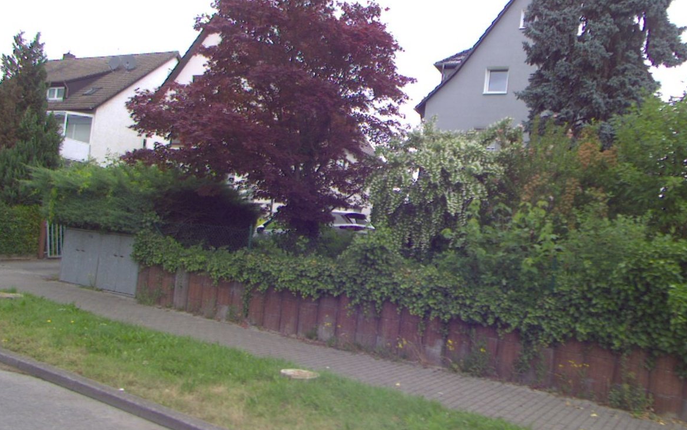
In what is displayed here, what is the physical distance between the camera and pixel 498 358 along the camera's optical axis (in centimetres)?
793

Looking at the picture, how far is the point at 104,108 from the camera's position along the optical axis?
39522 millimetres

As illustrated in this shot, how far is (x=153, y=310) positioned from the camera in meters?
11.3

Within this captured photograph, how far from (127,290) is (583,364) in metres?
9.27

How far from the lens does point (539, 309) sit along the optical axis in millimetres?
7674

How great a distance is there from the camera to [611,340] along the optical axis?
7.05 metres

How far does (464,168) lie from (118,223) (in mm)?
7185

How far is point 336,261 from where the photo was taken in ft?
39.1

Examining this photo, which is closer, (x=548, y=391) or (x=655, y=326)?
(x=655, y=326)

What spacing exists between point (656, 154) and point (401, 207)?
4.75 m

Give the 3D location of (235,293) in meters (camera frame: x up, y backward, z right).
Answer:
(-1.41, -10.87, -1.98)

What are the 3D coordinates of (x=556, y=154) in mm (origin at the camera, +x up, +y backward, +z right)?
(1092, -10762, 3978)

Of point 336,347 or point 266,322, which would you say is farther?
point 266,322

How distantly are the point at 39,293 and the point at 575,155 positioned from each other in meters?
10.6

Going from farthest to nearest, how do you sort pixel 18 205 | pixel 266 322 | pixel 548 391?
pixel 18 205, pixel 266 322, pixel 548 391

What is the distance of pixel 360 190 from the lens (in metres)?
12.8

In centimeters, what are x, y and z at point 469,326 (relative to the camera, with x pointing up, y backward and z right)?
(-155, -825, 183)

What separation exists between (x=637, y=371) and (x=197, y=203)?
35.0 ft

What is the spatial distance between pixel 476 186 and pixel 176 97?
6.68 m

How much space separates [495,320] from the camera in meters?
7.86

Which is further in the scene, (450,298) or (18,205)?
(18,205)

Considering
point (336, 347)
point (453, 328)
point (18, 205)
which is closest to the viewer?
point (453, 328)

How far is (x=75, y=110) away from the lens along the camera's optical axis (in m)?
39.6
